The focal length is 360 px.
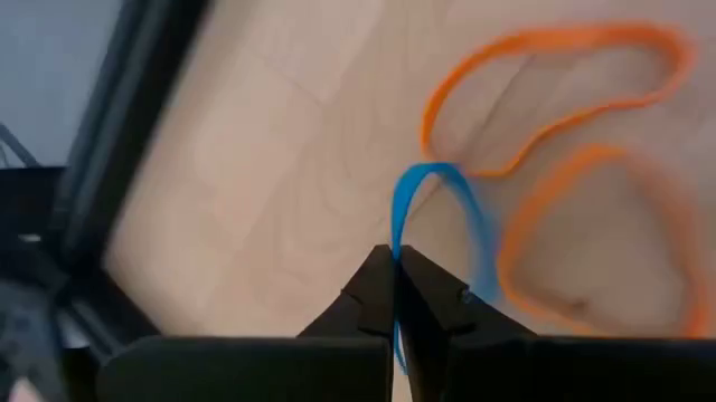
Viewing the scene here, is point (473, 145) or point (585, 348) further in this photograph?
point (473, 145)

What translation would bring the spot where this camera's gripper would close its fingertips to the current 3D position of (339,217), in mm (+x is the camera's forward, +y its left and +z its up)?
(27, 18, 14)

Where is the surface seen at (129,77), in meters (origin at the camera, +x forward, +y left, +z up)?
(0.145, 0.093, 0.051)

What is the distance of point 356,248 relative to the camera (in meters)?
0.136

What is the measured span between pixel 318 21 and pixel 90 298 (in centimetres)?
17.7

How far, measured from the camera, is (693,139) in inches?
3.70

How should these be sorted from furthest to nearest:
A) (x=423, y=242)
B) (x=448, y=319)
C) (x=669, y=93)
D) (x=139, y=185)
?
(x=139, y=185) > (x=423, y=242) > (x=669, y=93) > (x=448, y=319)

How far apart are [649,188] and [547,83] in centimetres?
4.0

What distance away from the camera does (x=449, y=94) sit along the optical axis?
0.115m

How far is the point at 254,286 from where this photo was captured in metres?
0.158

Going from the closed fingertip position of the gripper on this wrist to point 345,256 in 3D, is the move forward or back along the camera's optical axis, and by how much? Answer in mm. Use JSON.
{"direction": "forward", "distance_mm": 29}

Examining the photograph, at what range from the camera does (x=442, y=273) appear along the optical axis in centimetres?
8.5

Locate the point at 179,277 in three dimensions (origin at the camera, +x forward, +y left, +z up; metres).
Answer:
(0.175, 0.088, -0.036)

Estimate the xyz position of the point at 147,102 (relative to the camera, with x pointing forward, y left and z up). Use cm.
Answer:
(15.4, 9.2, 4.4)

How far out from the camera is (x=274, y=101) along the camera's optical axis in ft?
0.457

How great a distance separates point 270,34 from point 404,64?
5.4 cm

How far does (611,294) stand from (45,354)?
263mm

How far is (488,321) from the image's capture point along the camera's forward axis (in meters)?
0.063

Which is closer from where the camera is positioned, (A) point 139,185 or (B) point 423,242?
(B) point 423,242

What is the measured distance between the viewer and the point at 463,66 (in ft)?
0.367

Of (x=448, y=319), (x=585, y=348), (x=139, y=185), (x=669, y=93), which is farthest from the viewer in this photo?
(x=139, y=185)

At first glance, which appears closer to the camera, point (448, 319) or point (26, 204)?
point (448, 319)

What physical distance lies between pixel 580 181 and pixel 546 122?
20mm

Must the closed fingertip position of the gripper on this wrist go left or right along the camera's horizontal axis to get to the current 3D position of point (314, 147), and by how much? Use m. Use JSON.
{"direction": "left", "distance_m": 0.027}

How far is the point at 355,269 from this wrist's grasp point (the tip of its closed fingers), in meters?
0.032

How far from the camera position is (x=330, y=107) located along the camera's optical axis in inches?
5.16

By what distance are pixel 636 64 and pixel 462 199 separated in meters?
0.059
